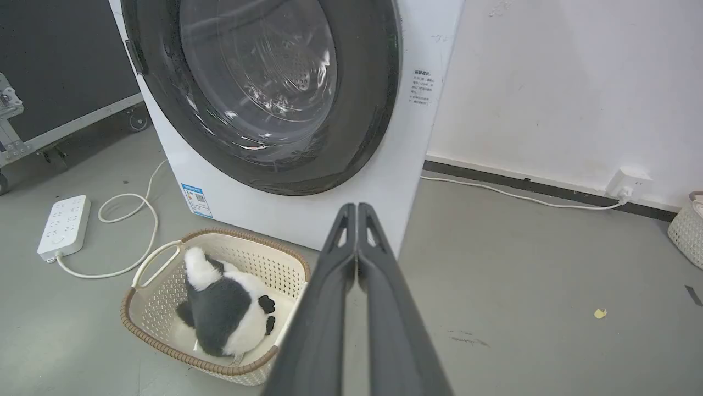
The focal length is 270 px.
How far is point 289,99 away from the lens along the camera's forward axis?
510mm

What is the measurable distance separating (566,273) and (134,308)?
38.86 inches

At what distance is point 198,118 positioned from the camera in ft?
1.718

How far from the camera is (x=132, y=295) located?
455mm

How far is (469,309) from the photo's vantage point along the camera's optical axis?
0.626 m

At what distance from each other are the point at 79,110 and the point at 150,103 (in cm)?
67.6

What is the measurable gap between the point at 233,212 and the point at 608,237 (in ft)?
3.666

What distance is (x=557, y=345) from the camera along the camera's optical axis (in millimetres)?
560

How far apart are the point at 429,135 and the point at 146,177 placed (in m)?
1.010

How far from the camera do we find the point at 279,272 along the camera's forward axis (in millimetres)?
584

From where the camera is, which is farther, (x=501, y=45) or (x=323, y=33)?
(x=501, y=45)

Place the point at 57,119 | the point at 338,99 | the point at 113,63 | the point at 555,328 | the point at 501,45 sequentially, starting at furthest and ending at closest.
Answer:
the point at 113,63
the point at 57,119
the point at 501,45
the point at 555,328
the point at 338,99

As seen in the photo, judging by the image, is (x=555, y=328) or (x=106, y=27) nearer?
(x=555, y=328)

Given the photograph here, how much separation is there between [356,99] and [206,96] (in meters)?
0.328

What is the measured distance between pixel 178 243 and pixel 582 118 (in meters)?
1.132

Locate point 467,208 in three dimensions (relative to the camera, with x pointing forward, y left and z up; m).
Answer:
(0.902, -0.391, -0.050)

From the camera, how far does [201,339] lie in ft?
1.540

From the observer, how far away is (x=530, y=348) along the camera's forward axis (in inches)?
21.88

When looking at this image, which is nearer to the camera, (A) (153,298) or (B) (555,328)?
(A) (153,298)

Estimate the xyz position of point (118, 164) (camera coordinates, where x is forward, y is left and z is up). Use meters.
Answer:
(1.017, 0.897, 0.111)

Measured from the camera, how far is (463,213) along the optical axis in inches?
34.97

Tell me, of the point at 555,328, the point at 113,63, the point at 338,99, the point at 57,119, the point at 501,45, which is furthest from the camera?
the point at 113,63

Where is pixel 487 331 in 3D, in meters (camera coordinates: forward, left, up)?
(0.584, -0.302, -0.303)
